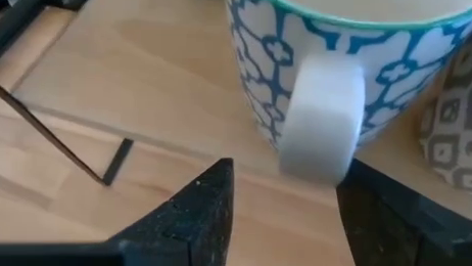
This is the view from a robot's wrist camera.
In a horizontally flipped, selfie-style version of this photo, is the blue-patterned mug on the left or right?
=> left
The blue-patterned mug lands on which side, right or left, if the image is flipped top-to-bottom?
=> right
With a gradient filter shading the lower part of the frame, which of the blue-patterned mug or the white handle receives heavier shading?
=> the white handle
